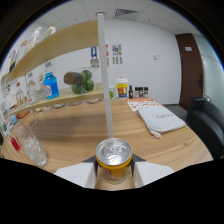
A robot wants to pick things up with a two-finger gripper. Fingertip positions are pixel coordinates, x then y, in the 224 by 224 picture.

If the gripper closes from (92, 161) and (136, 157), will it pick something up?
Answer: Yes

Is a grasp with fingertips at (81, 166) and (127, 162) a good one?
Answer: No

